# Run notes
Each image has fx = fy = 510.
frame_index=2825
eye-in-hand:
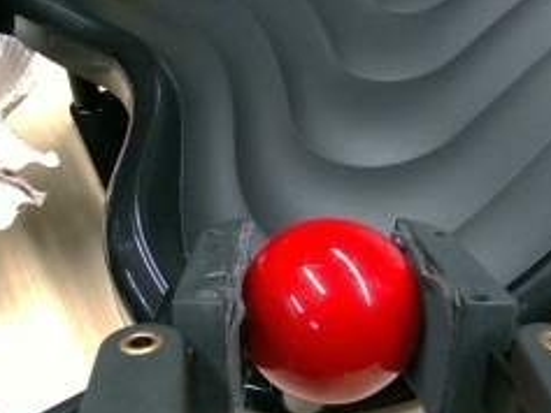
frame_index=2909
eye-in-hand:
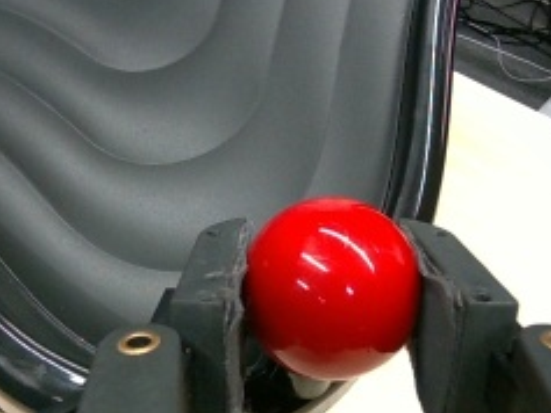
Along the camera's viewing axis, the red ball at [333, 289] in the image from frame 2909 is 3.2 inches out.
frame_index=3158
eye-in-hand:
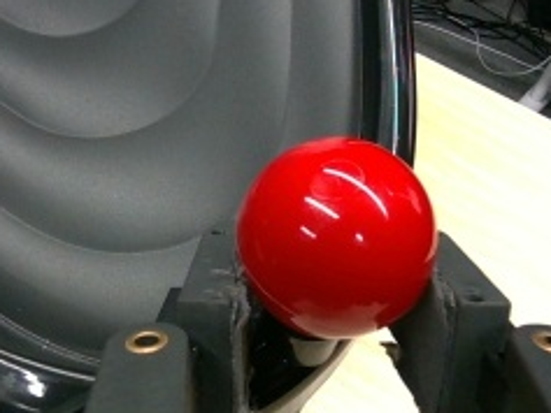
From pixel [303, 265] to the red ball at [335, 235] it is 0.3 inches.
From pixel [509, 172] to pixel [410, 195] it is 10.8 inches.
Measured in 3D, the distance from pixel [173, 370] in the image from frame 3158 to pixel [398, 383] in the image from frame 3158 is 6.8 inches.
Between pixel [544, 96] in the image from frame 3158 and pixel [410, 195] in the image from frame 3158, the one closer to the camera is pixel [410, 195] in the image from frame 3158.
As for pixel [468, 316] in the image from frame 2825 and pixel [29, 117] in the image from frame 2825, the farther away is pixel [29, 117] in the image from frame 2825.
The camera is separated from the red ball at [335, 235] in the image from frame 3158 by 3.0 inches.
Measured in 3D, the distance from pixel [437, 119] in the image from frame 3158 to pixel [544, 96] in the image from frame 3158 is 54.4 inches.
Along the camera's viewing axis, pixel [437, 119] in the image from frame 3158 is 13.8 inches out.
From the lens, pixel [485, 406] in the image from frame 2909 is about 3.0 inches away.
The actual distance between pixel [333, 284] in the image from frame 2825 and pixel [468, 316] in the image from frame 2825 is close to 0.8 inches.
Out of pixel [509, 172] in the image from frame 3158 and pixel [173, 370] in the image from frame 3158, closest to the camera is pixel [173, 370] in the image from frame 3158.
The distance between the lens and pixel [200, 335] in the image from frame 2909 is 2.9 inches.
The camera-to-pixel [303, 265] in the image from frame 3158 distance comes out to 3.0 inches.
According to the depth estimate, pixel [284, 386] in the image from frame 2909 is 3.9 inches from the camera.
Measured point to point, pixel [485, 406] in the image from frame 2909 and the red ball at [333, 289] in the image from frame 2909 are 1.2 inches apart.
